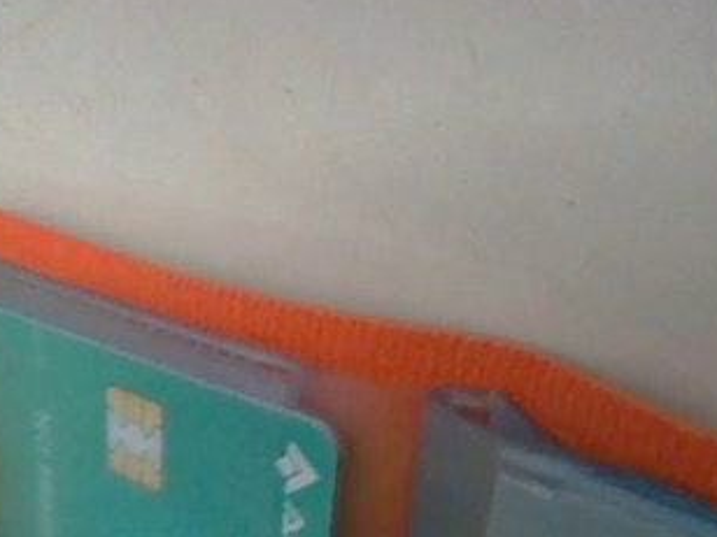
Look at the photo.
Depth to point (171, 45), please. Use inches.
3.9
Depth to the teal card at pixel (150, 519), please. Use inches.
4.0
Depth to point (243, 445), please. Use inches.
3.7
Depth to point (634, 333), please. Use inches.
3.1
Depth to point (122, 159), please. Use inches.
4.2
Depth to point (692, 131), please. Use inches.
2.9
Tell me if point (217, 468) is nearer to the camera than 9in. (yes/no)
Yes.
